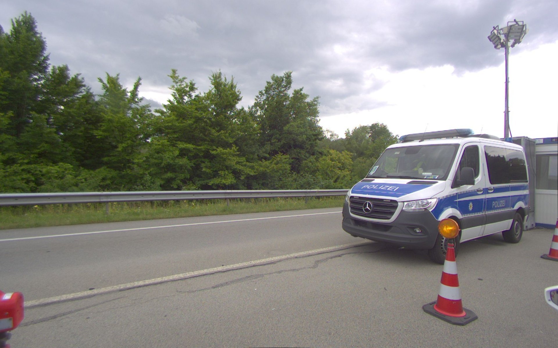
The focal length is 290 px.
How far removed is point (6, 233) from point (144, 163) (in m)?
8.29

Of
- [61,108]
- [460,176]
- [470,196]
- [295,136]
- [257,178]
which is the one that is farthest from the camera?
[295,136]

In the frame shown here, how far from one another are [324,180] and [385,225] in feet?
44.3

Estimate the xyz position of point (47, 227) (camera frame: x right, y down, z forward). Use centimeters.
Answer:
(-572, 121, 702)

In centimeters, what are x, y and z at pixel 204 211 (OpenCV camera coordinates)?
(-265, 119, 987)

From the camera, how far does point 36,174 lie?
1192 cm

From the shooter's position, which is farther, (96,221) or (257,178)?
(257,178)

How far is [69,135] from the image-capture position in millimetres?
14089

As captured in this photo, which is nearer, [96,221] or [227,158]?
[96,221]

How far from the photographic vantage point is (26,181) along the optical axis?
10.8 meters

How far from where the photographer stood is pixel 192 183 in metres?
14.9

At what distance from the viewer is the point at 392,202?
4.88 meters

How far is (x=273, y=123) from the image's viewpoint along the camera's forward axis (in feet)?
73.6

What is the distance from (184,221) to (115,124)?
8.42 meters

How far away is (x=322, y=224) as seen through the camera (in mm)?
8402

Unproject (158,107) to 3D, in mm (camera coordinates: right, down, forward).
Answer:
(-7250, -3907, 16892)

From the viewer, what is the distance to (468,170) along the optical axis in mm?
5473

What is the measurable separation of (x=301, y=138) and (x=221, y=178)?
10.2 meters

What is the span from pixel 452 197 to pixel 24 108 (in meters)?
18.2

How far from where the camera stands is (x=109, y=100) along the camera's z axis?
14380 mm

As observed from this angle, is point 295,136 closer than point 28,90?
No

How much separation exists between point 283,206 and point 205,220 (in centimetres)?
414

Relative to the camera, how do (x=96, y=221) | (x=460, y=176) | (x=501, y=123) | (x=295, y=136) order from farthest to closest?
(x=295, y=136) → (x=501, y=123) → (x=96, y=221) → (x=460, y=176)
